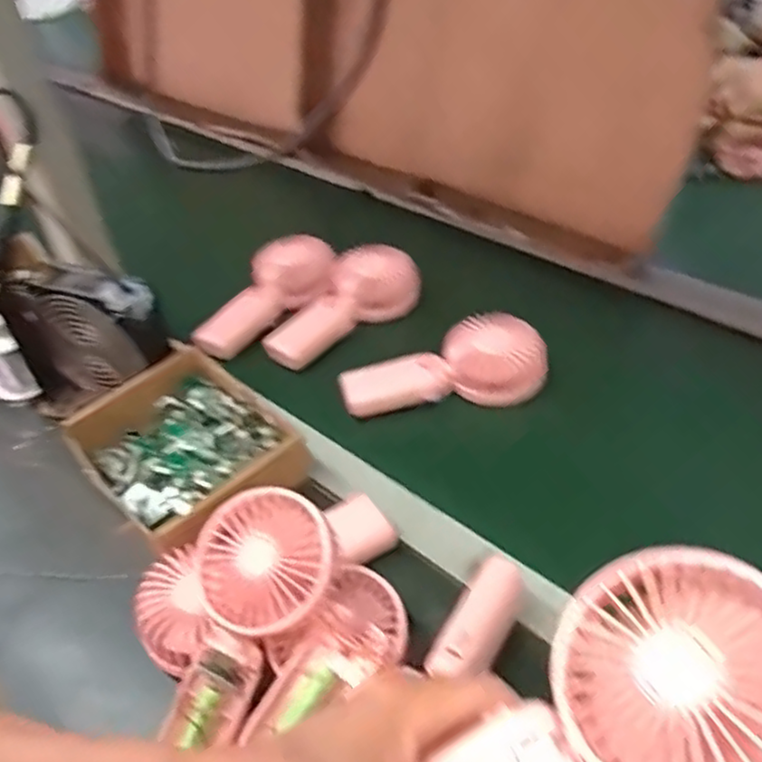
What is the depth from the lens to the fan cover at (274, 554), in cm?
43.3
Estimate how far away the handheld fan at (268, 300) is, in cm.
75.0
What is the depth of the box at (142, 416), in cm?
58.3
